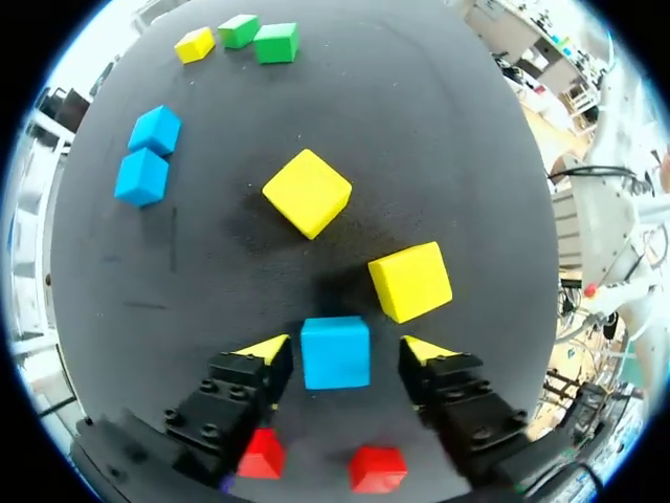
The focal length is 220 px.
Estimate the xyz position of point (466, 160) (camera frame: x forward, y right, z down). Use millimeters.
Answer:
(135, 90, -70)

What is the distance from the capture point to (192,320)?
112 millimetres

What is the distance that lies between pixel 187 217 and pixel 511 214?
0.24 metres

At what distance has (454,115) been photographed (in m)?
0.14

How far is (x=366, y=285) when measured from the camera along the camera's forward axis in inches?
4.86

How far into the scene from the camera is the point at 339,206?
0.349 ft

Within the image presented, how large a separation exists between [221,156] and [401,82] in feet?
0.49

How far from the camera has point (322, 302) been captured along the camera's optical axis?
12.1cm

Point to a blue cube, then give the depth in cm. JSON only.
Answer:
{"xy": [335, 353], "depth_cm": 9.1}

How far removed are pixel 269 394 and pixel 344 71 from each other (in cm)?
21.4

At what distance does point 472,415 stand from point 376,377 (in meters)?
0.08

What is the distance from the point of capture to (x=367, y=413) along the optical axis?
0.391 feet

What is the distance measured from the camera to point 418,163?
130 millimetres

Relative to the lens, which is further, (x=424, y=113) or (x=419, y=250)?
(x=424, y=113)

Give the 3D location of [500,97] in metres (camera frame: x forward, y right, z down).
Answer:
(0.148, 0.172, -0.174)

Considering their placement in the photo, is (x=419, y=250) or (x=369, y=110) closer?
(x=419, y=250)

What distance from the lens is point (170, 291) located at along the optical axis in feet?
0.37
